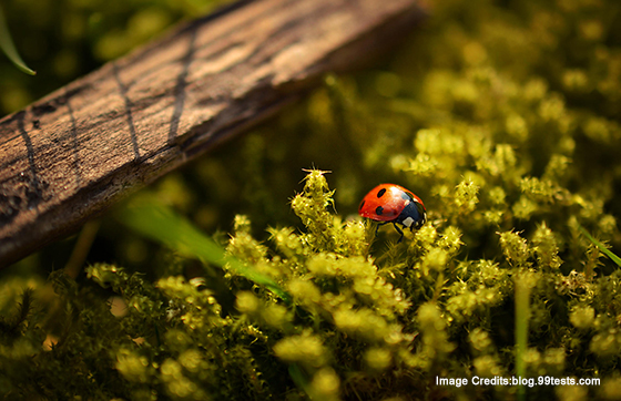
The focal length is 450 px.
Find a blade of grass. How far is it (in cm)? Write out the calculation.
Pixel: (190, 240)
Opposite edges: (128, 207), (289, 298)
Size in the image = √((289 - 128)² + (298 - 207)²) = 185 px
Real size ≈ 1.9 cm
Depth = focal length × real size / size in the image = 450 × 1.9 / 185 = 4.6 cm
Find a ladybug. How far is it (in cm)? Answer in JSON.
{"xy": [394, 207], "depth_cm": 4.9}
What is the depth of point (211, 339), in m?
0.04
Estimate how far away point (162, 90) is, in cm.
5.5
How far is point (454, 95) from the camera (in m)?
0.07
